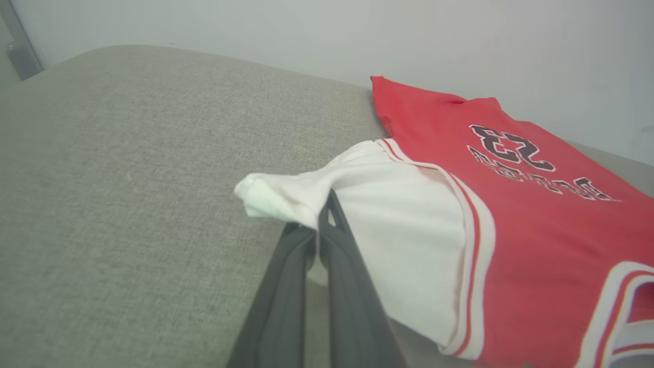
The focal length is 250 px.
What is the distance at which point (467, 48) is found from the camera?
47.2cm

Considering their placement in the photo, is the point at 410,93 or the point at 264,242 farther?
the point at 410,93

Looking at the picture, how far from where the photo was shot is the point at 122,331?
0.113 m

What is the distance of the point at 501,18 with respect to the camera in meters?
0.433

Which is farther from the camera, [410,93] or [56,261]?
[410,93]

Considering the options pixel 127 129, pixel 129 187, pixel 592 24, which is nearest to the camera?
pixel 129 187

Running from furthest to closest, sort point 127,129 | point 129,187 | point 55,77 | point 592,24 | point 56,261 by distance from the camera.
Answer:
1. point 592,24
2. point 55,77
3. point 127,129
4. point 129,187
5. point 56,261

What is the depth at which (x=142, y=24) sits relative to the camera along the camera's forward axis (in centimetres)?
47.9

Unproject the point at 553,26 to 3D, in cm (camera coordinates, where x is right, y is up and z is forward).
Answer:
(42.1, 27.5, 43.4)

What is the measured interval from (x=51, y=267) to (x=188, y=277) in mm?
71

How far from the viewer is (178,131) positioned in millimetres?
210

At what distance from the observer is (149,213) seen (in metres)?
0.154

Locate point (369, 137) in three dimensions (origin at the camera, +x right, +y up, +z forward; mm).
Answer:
(45, 40, 252)

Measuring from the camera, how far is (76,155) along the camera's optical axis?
176 mm

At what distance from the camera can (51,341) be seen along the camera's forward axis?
105 mm

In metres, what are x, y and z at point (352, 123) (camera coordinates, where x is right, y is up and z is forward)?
(0.030, 0.056, 0.267)

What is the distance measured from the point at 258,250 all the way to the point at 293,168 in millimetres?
73

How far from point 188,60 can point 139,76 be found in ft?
0.235

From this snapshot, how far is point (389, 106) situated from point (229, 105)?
182 millimetres

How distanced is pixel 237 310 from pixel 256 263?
0.026 m

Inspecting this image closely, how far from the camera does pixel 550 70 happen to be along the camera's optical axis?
1.598ft

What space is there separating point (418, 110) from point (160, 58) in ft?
1.090

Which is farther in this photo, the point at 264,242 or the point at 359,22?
the point at 359,22
